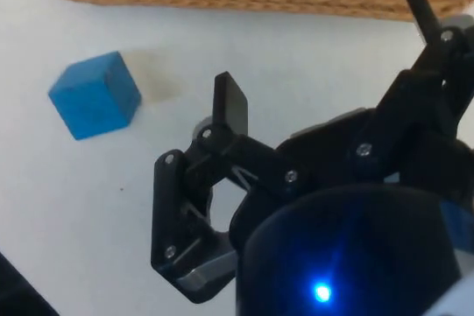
- After a horizontal flip of this frame, like a selfie preview, where would the blue block located at column 95, row 96 appear: left or right?
- Right.
- Would lifting the blue block located at column 95, row 96 straight up in the picture leave it on the right side of the image?
- No.
